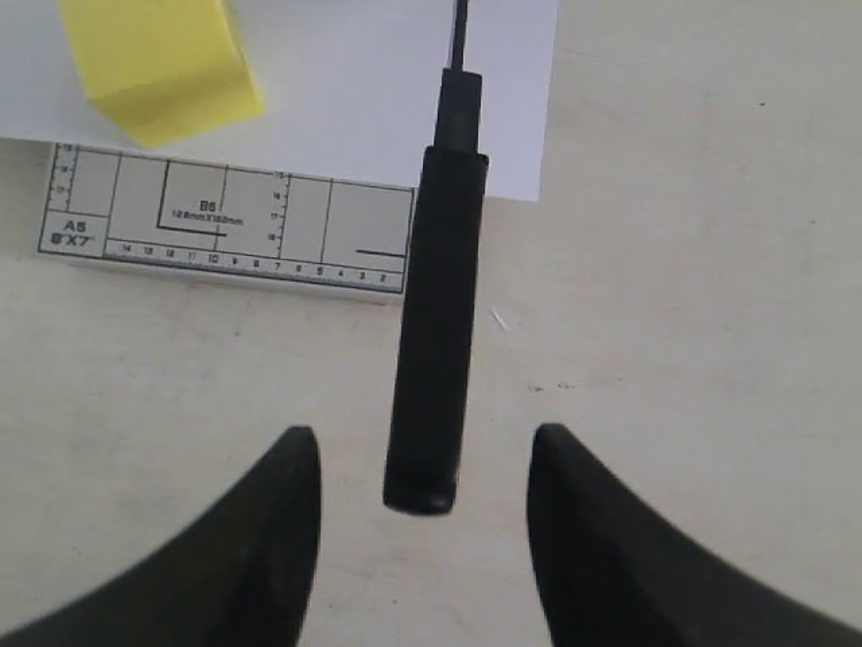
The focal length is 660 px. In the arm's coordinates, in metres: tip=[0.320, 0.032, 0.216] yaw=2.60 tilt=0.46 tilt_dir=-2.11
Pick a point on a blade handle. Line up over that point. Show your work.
Blade handle: at (439, 339)
Where the gripper would land: (422, 443)
Gap right in the picture ≈ 0.004 m
Gap up in the picture ≈ 0.027 m
Picture right, in the arm's axes = (cos(yaw), sin(yaw)) = (cos(2.60), sin(2.60)) = (-0.857, 0.516)
Picture up, in the arm's axes = (-sin(yaw), cos(yaw)) = (-0.516, -0.857)
Move = gap right × picture right + gap up × picture up = 0.004 × (-0.857, 0.516) + 0.027 × (-0.516, -0.857) = (-0.017, -0.021) m
Goal = tip + move = (0.320, 0.032) + (-0.017, -0.021) = (0.303, 0.011) m
Length of the move = √((-0.017)² + (-0.021)²) = 0.027 m
Lined up to begin with (within 0.02 m)? 0.027 ≥ 0.02, so no
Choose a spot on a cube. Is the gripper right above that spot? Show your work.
Cube: at (163, 59)
Where the gripper would land: (422, 443)
Gap right in the picture ≈ -0.104 m
Gap up in the picture ≈ 0.137 m
Picture right, in the arm's axes = (cos(yaw), sin(yaw)) = (cos(2.60), sin(2.60)) = (-0.857, 0.516)
Picture up, in the arm's axes = (-sin(yaw), cos(yaw)) = (-0.516, -0.857)
Move = gap right × picture right + gap up × picture up = -0.104 × (-0.857, 0.516) + 0.137 × (-0.516, -0.857) = (0.018, -0.171) m
Goal = tip + move = (0.320, 0.032) + (0.018, -0.171) = (0.338, -0.139) m
Length of the move = √(0.018² + (-0.171)²) = 0.172 m
Lined up (within 0.02 m)? 0.172 ≥ 0.02, so no
